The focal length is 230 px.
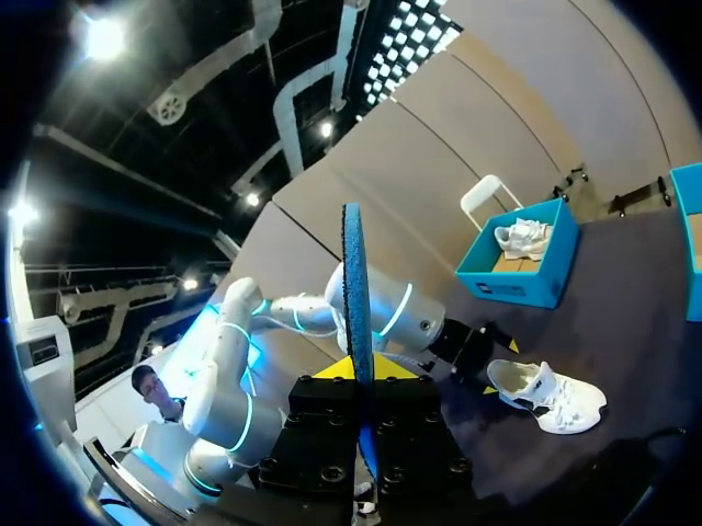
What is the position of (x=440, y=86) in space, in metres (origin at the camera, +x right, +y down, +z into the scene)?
(0.674, -1.679, 1.537)

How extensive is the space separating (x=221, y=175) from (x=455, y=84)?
15.860 feet

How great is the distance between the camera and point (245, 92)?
8.938 ft

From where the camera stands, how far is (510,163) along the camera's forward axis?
5.670 ft

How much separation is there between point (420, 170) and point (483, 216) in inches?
27.99

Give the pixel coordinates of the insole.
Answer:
(354, 286)

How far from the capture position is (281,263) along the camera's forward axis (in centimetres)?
174.6

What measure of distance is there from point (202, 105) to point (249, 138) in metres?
1.66

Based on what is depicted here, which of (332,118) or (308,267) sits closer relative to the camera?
(308,267)

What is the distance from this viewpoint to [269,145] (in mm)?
4572

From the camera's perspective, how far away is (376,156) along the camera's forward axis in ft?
5.97

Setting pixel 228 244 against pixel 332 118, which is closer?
pixel 332 118

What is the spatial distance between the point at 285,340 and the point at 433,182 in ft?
6.33

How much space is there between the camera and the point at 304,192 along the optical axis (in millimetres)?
1693

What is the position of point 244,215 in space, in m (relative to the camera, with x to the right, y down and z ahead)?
(-3.113, -1.377, 5.178)

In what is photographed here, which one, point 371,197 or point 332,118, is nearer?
point 371,197

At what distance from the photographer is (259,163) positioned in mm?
4800

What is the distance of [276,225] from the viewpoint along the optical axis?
164.3cm
